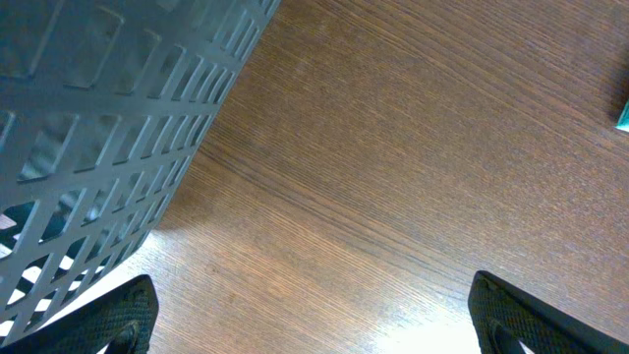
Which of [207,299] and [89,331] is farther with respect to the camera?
[207,299]

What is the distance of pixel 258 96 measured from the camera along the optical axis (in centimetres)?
28.8

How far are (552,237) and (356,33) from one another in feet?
0.810

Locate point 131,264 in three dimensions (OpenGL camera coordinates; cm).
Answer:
(-18.9, -8.8, -32.5)

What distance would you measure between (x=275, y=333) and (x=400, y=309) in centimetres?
12.6

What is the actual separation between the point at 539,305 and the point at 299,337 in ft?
0.937

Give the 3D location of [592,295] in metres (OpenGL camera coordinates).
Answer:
(0.245, -0.104, -0.280)

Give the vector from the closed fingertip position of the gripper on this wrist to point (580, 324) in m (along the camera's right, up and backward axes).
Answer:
(0.054, 0.004, 0.032)

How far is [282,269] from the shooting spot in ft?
1.011

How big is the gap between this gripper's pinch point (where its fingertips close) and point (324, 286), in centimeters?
22.2

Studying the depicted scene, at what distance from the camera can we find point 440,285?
29.3cm

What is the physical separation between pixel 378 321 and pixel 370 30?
265 millimetres

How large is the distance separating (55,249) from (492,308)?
17.6cm

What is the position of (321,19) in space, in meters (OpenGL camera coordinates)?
(0.006, 0.137, -0.274)

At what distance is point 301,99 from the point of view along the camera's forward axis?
285mm

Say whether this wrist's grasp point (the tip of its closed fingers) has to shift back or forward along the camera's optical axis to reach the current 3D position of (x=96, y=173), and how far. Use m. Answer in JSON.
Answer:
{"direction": "forward", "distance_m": 0.045}

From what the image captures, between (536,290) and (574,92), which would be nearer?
(574,92)

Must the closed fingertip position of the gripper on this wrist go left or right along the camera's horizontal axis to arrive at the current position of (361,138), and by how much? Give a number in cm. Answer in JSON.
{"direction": "right", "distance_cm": 4.2}

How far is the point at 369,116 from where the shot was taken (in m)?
0.281

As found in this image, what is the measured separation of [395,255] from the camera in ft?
0.965

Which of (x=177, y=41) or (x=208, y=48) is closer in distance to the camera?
(x=177, y=41)

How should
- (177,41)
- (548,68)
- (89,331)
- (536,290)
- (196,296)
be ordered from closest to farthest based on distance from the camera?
(89,331), (177,41), (548,68), (536,290), (196,296)

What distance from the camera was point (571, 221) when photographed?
0.898 ft

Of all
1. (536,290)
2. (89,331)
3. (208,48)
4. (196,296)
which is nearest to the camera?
(89,331)

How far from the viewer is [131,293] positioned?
83 mm

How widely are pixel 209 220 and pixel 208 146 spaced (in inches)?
2.84

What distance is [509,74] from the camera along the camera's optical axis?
264 mm
